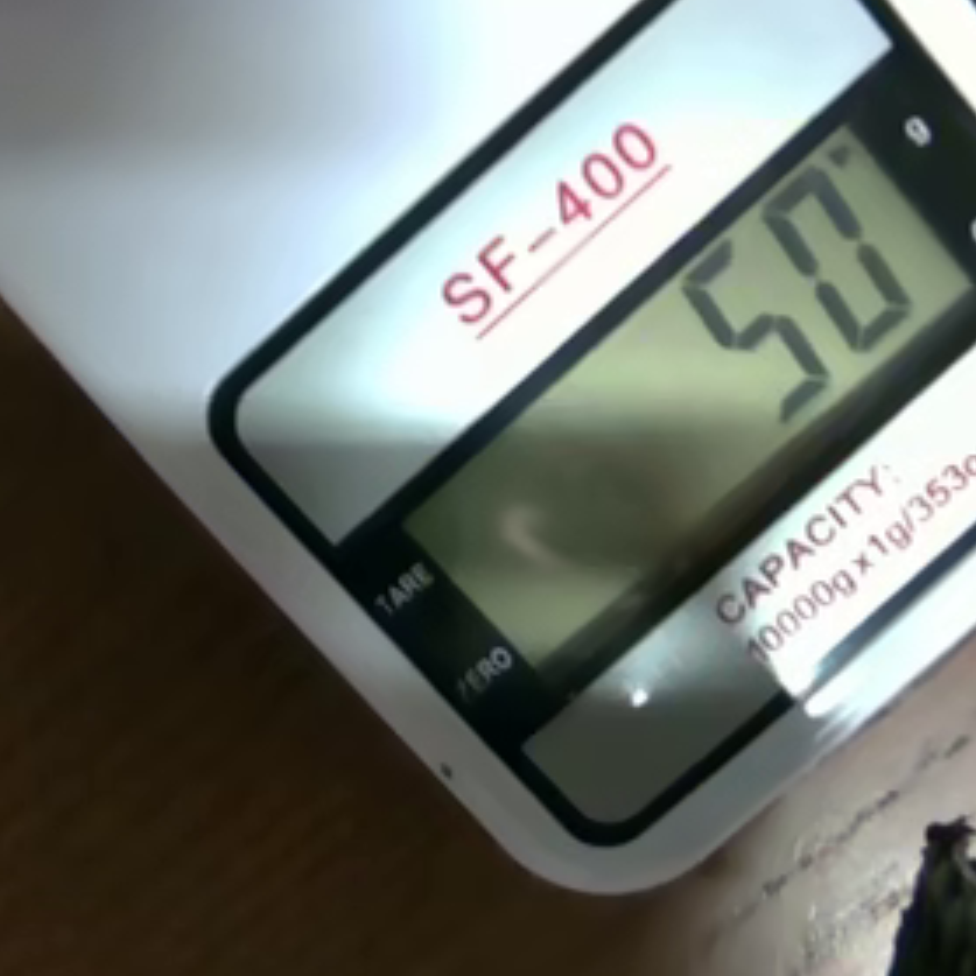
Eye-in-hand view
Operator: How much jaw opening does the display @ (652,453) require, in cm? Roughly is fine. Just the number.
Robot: 2
